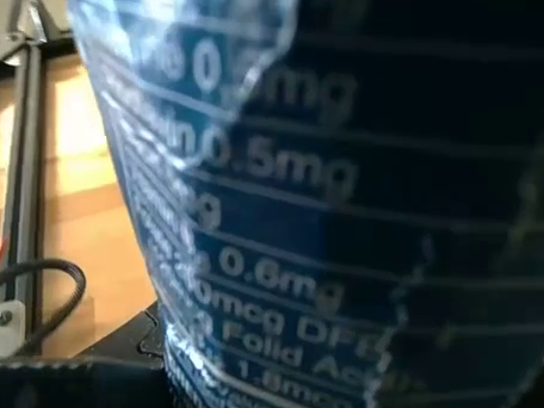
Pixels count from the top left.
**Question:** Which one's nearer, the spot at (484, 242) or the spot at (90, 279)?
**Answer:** The spot at (484, 242).

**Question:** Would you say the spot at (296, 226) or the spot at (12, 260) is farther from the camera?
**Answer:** The spot at (12, 260).

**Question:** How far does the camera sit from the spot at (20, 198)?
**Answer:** 280 mm.

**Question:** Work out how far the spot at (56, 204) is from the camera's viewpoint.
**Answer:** 282 mm.

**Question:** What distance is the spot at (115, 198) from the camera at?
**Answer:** 284 mm.

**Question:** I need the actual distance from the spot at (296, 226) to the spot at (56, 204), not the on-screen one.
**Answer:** 285 mm.

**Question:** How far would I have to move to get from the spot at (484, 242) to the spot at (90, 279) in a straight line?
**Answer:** 255 mm.

